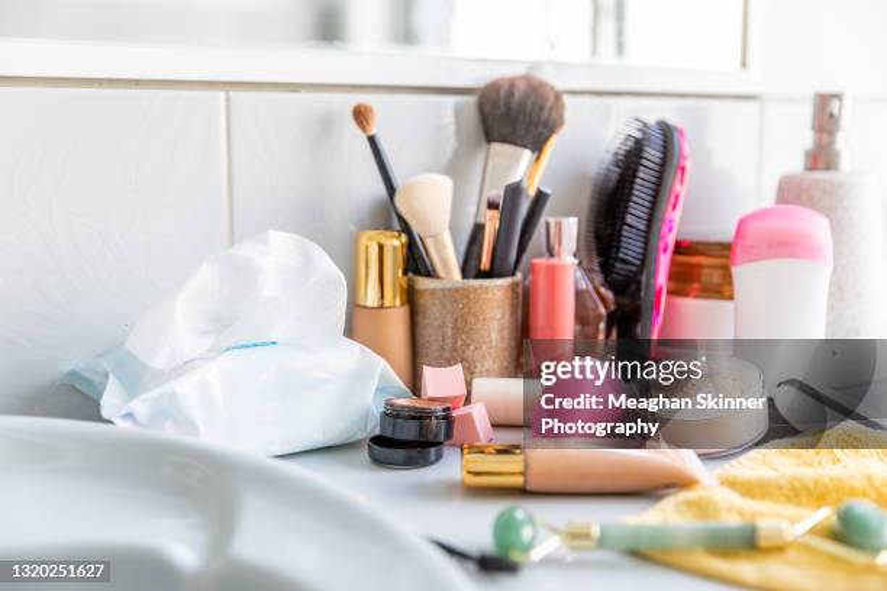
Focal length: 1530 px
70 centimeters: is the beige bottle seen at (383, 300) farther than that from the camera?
yes
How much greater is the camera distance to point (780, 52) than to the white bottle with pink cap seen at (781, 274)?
approximately 20.0 centimeters
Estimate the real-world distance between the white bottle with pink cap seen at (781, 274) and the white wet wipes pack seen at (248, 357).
approximately 32.1 centimeters
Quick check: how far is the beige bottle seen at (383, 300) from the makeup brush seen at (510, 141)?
approximately 13.8 centimeters
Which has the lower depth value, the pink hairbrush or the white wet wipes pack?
the white wet wipes pack
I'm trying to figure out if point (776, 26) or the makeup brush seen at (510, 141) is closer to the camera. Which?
the makeup brush seen at (510, 141)
